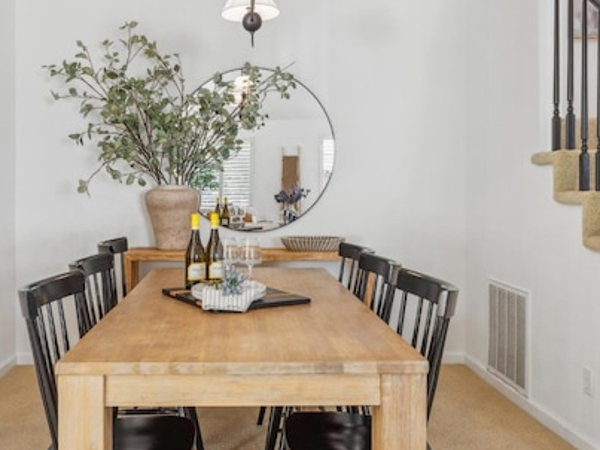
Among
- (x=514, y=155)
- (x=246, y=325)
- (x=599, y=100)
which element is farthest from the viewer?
(x=514, y=155)

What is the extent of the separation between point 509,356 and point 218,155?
207 cm

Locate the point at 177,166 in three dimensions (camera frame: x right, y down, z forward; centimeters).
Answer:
(-76, -37, 390)

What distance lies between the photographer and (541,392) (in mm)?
3370

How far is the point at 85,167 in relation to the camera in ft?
13.4

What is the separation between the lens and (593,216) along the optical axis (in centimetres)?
289

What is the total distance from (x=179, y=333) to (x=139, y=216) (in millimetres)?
2456

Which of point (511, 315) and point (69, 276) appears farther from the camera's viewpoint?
point (511, 315)

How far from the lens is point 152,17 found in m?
4.12

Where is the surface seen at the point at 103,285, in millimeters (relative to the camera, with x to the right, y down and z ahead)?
(-837, 257, 2653)

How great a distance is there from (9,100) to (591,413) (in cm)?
367

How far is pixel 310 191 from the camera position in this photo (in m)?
4.25

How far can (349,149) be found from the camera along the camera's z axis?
430cm

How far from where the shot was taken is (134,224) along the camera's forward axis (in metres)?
4.15

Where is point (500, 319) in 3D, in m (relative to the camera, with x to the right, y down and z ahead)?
(1.16, 0.55, 3.83)

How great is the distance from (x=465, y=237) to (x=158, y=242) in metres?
2.05

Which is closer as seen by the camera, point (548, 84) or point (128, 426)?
point (128, 426)

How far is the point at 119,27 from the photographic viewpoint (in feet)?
13.4

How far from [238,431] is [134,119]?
188 cm

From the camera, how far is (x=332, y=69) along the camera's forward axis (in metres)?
4.27

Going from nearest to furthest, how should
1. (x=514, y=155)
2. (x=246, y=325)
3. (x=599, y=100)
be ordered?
(x=246, y=325) → (x=599, y=100) → (x=514, y=155)

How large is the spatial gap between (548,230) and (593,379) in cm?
75

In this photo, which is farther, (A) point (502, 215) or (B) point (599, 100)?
(A) point (502, 215)
